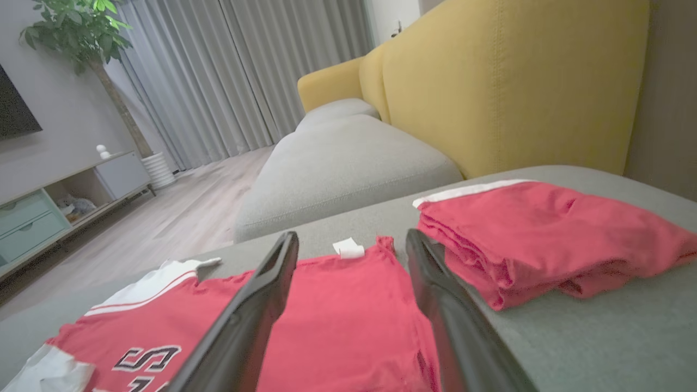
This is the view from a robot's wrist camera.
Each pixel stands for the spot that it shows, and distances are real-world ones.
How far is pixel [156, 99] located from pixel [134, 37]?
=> About 69 cm, straight-line.
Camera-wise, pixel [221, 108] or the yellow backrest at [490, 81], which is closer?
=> Going with the yellow backrest at [490, 81].
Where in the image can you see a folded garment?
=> [544, 234]
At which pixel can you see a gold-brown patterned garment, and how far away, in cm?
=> I don't see the gold-brown patterned garment anywhere in the frame.
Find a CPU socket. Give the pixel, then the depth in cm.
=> I don't see a CPU socket.
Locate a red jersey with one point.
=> [337, 305]
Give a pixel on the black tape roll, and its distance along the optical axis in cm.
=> The camera can't see the black tape roll from here.
